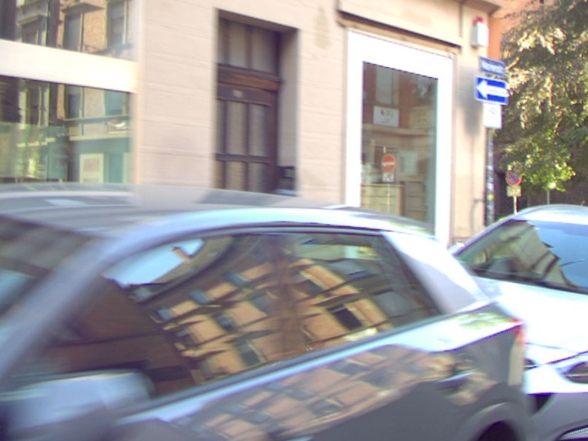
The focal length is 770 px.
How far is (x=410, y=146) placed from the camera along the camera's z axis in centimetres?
1032

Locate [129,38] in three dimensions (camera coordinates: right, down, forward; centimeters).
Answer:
(-142, -150, 640)

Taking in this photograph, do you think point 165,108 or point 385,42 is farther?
point 385,42

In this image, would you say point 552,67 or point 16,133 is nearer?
point 16,133

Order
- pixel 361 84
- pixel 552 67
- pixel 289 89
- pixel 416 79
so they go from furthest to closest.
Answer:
pixel 552 67 → pixel 416 79 → pixel 361 84 → pixel 289 89

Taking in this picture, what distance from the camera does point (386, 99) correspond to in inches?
415

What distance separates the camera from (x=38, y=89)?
23.9 ft

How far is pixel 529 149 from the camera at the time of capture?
89.2ft

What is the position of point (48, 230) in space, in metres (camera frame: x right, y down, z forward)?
(-0.63, 0.03, 1.89)

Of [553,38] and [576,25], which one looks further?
[553,38]

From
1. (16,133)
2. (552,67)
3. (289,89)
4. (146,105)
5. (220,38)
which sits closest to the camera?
(16,133)

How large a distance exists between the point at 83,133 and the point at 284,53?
237 cm

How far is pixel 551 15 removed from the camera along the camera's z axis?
2601cm

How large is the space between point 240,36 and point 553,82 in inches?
746

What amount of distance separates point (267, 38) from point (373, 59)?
1.41 meters

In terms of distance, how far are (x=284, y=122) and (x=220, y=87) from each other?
35.4 inches

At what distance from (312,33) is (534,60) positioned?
69.5 ft

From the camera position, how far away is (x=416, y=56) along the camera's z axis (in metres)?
9.51

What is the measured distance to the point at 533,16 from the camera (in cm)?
2657

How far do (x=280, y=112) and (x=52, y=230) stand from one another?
6190mm

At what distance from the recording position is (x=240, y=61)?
7650 mm

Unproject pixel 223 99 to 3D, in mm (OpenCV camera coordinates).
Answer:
(-703, -1147, 7515)

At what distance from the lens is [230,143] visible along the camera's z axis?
28.2 feet
